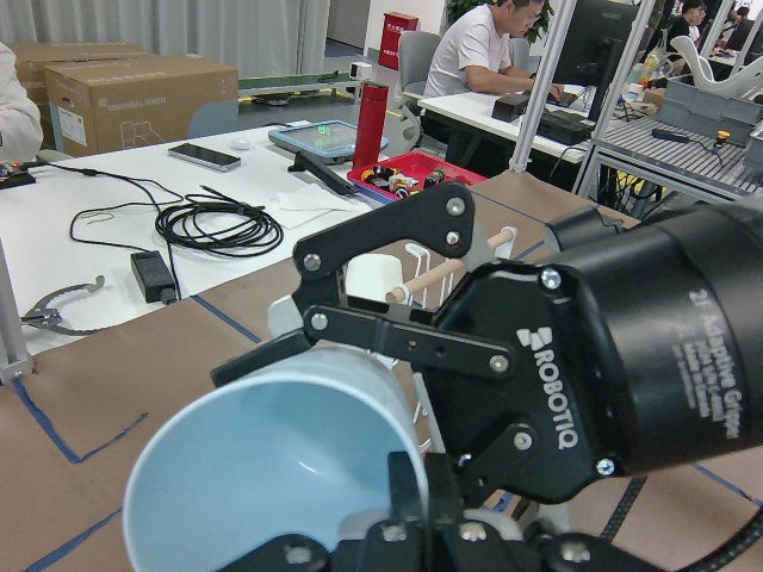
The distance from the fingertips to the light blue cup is 0.069 m.
